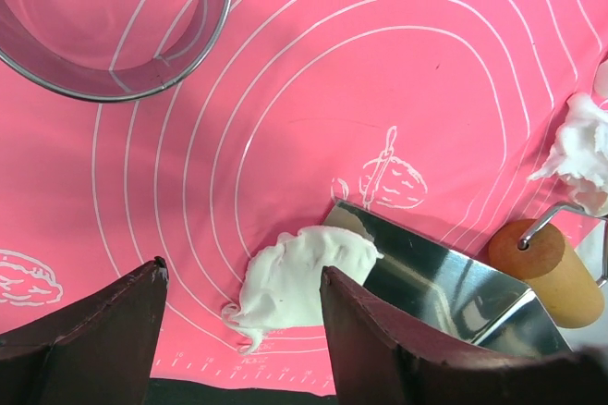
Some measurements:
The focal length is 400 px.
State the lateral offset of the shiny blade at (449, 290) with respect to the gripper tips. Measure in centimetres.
right by 10.4
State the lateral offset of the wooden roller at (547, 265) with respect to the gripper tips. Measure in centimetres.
right by 16.8
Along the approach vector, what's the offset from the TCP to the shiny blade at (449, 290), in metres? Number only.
0.023
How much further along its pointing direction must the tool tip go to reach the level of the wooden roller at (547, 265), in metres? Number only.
0.043
